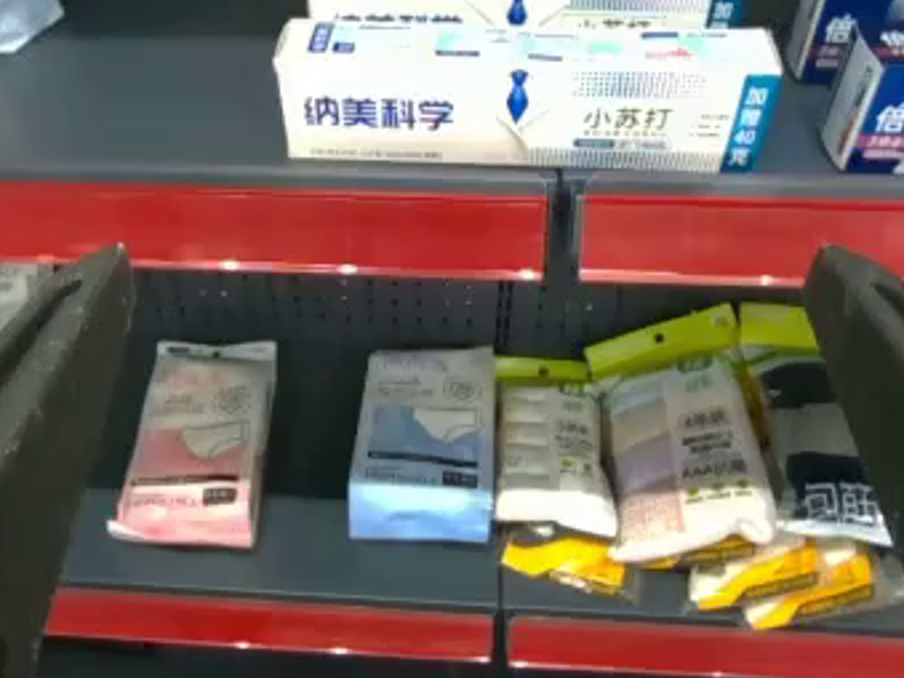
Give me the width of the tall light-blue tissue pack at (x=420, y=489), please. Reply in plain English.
From the image, the width of the tall light-blue tissue pack at (x=420, y=489) is estimated at 4.6 inches.

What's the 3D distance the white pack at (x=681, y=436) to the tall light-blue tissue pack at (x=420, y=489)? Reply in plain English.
A string stretched from the white pack at (x=681, y=436) to the tall light-blue tissue pack at (x=420, y=489) would measure 8.7 inches.

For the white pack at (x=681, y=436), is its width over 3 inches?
Yes

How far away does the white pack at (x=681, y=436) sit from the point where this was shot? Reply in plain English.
The distance from the camera to the white pack at (x=681, y=436) comes out to 28.6 inches.

